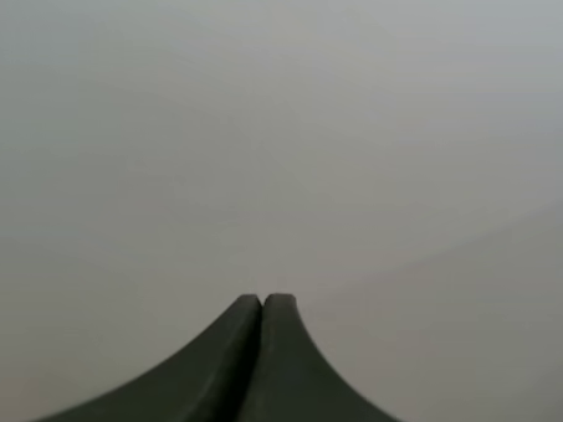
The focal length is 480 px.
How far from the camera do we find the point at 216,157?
419mm

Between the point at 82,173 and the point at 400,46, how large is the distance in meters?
0.294

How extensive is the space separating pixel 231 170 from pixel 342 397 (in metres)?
0.363

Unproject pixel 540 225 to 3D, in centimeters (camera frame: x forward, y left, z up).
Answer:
(41.7, -23.3, -1.3)

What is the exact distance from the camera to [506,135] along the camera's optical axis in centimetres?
38.8

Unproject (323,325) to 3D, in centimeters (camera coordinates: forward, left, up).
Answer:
(48.0, -4.2, -11.3)

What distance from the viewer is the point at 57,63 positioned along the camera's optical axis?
0.399 meters

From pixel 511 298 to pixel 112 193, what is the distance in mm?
384

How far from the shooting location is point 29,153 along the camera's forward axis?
1.423 ft

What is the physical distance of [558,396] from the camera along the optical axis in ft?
1.609

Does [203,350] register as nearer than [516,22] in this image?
Yes

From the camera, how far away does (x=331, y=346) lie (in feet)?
1.607

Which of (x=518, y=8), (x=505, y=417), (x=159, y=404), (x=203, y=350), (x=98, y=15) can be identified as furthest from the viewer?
(x=505, y=417)

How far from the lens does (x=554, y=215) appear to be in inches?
16.22

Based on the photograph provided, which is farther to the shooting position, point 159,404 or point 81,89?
point 81,89

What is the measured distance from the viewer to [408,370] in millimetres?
493

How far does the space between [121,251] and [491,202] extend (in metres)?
0.342

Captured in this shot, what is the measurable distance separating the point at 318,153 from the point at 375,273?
0.129 meters

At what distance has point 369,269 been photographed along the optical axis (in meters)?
0.450

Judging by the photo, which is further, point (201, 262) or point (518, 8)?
point (201, 262)

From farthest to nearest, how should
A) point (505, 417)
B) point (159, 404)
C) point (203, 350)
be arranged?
point (505, 417), point (203, 350), point (159, 404)

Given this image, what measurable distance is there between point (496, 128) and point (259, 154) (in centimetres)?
20.2

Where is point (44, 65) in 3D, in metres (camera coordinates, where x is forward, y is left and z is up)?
(0.400, 0.193, 0.120)
